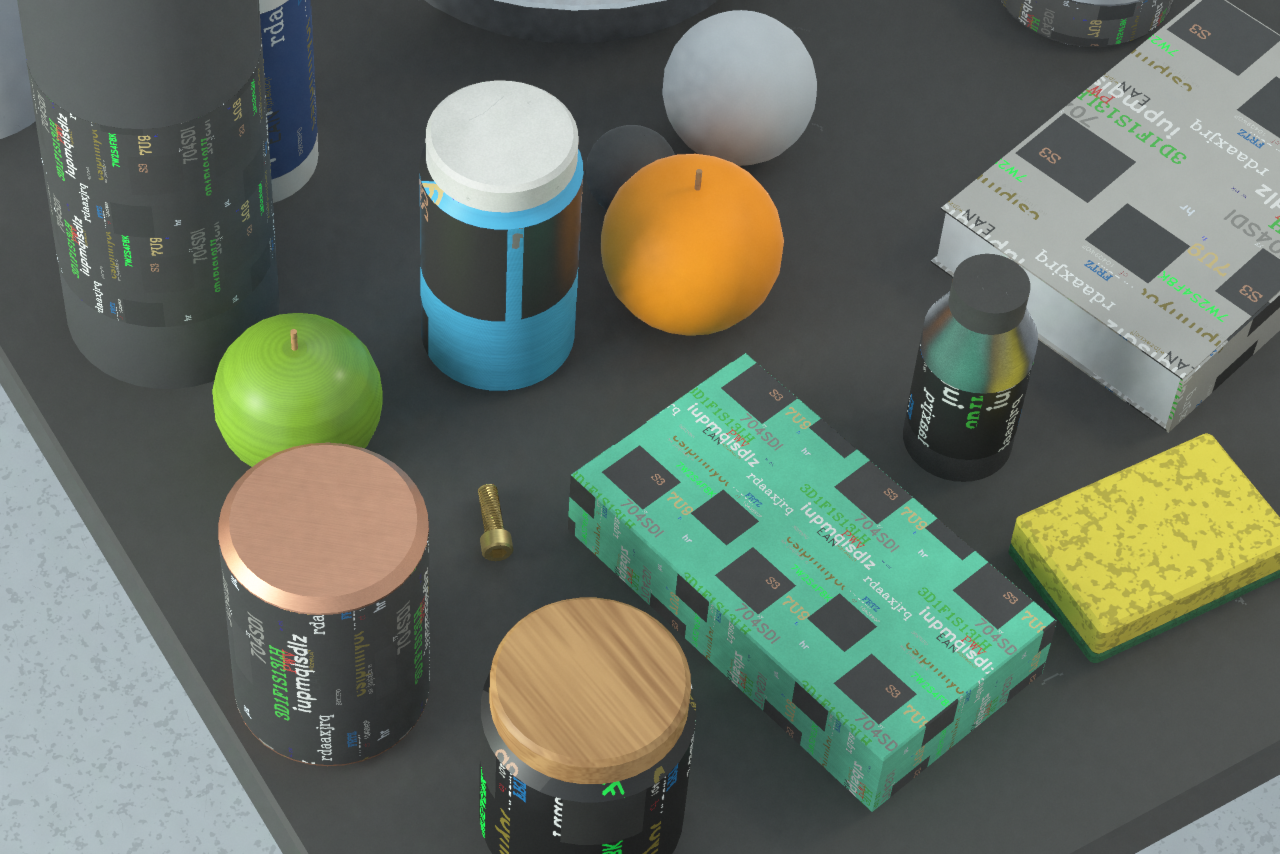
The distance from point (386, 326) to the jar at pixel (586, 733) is 0.284 metres.
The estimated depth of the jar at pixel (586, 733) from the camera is 1.038 metres.
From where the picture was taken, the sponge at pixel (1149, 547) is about 1.187 metres away.
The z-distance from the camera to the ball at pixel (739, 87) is 1.280 metres.
